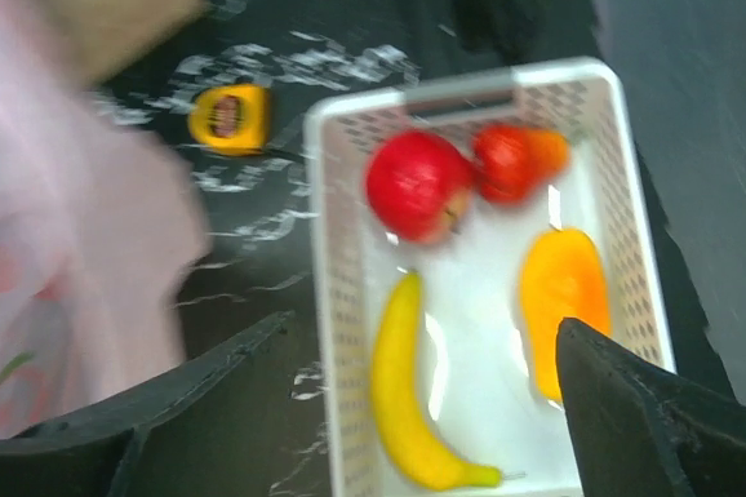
<question>quick one: in the image, would the apple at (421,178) go down or up to get to the banana?
[A] down [B] up</question>
<answer>[A]</answer>
<question>Is the apple too wide to fit in the gripper, which opens to 31 mm?
[A] No [B] Yes</question>
<answer>[B]</answer>
